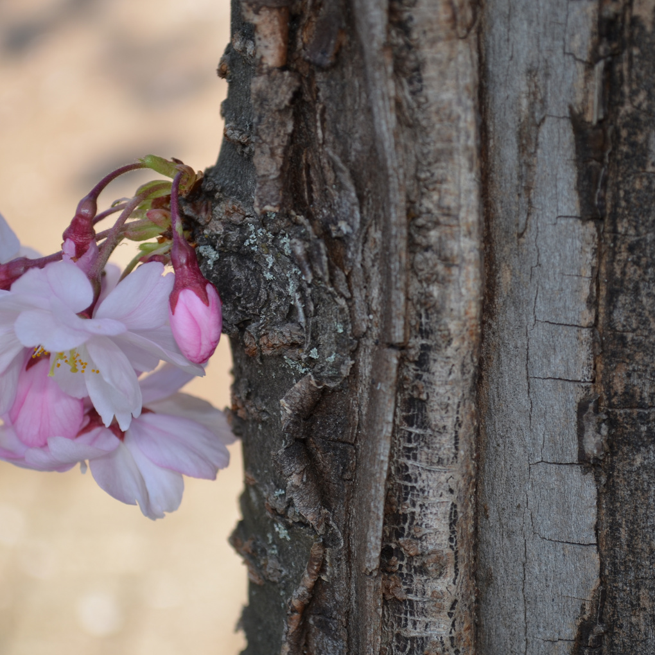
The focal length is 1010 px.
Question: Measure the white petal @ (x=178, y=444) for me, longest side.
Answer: 17 mm.

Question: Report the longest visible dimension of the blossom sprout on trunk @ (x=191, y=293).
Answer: 28 mm.

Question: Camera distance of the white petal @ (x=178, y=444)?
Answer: 169 mm.

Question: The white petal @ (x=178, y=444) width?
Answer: 9 mm.

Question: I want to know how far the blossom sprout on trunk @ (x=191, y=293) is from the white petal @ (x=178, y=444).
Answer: 31 mm.

